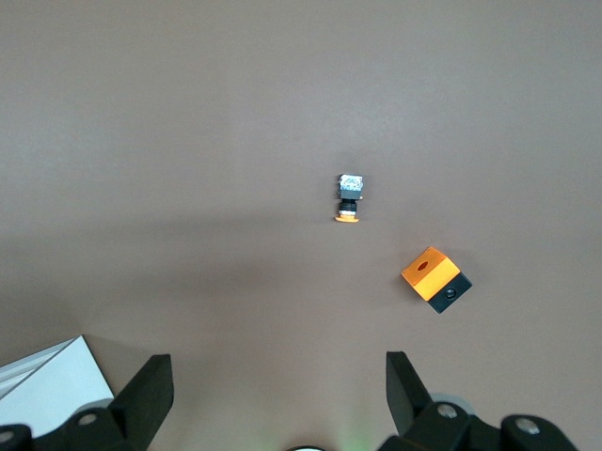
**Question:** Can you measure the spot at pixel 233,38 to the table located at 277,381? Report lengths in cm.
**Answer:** around 60.4 centimetres

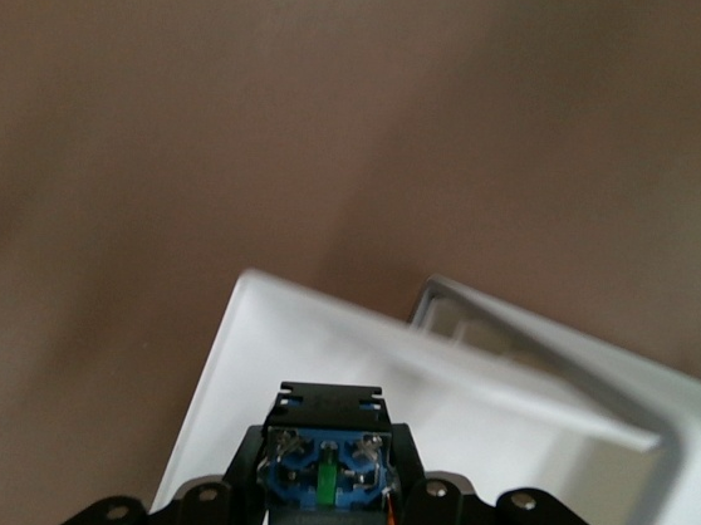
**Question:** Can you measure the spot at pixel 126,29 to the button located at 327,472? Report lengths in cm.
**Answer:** around 36.2 centimetres

